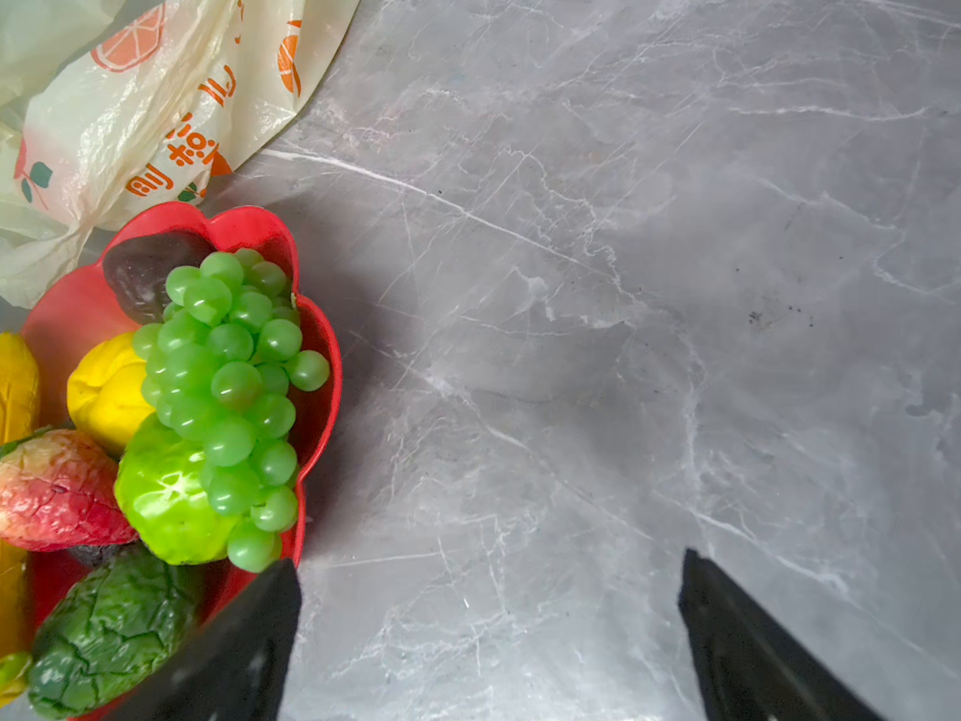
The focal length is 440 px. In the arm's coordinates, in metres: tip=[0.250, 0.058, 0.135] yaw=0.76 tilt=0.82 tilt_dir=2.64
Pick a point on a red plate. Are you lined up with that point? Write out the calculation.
Red plate: pixel (74, 319)
Spot straight below the gripper: (562, 530)
Offset right in the image ≈ -0.294 m
Offset up in the image ≈ 0.111 m
Image right, in the arm's axes = (cos(yaw), sin(yaw)) = (cos(0.76), sin(0.76)) = (0.725, 0.689)
Image up, in the arm's axes = (-sin(yaw), cos(yaw)) = (-0.689, 0.725)
Move = offset right · image right + offset up · image up = -0.294 · (0.725, 0.689) + 0.111 · (-0.689, 0.725) = (-0.290, -0.122) m
Target = tip + move = (0.250, 0.058) + (-0.290, -0.122) = (-0.040, -0.064) m
Length of the move = √((-0.290)² + (-0.122)²) = 0.315 m
Lined up (within 0.02 m)? 0.315 ≥ 0.02, so no
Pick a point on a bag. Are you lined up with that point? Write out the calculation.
Bag: pixel (61, 127)
Spot straight below the gripper: (562, 530)
Offset right in the image ≈ -0.250 m
Offset up in the image ≈ 0.194 m
Image right, in the arm's axes = (cos(yaw), sin(yaw)) = (cos(0.76), sin(0.76)) = (0.725, 0.689)
Image up, in the arm's axes = (-sin(yaw), cos(yaw)) = (-0.689, 0.725)
Move = offset right · image right + offset up · image up = -0.250 · (0.725, 0.689) + 0.194 · (-0.689, 0.725) = (-0.315, -0.032) m
Target = tip + move = (0.250, 0.058) + (-0.315, -0.032) = (-0.065, 0.026) m
Length of the move = √((-0.315)² + (-0.032)²) = 0.317 m
Lined up (within 0.02 m)? 0.317 ≥ 0.02, so no
